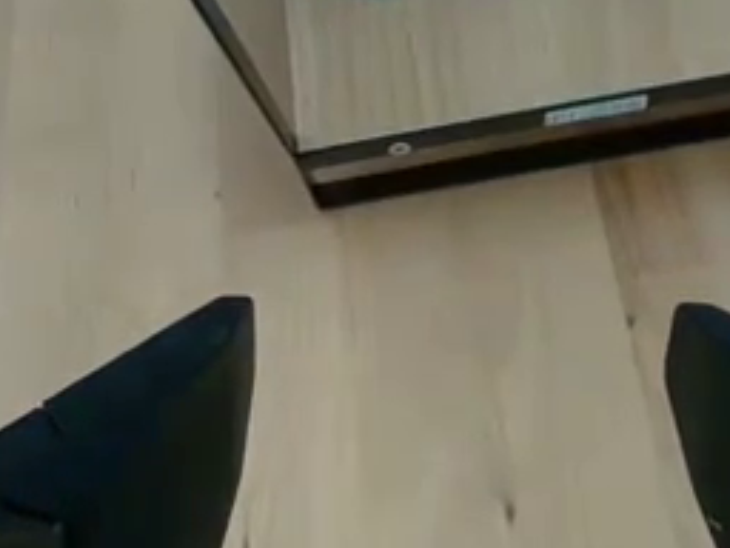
From where the picture was taken, the shelf located at (x=603, y=9) is about 31.3 cm away.
In this image, the depth of the spot at pixel (x=509, y=469) is roughly 30.9 cm.
From the lens, the spot at pixel (x=32, y=98) is about 40.0 cm away.
Looking through the camera, the spot at pixel (x=389, y=358) is about 33.0 cm away.
The spot at pixel (x=283, y=224) sits 35.6 cm from the camera.
